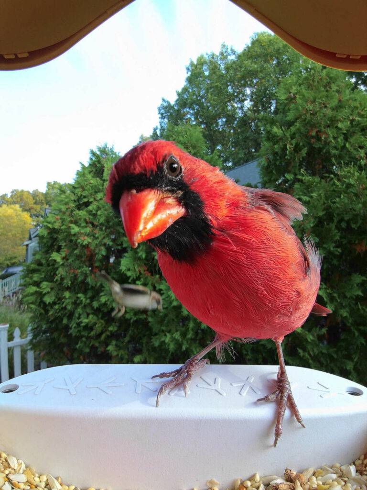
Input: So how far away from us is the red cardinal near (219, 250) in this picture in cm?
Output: 20.3 centimetres
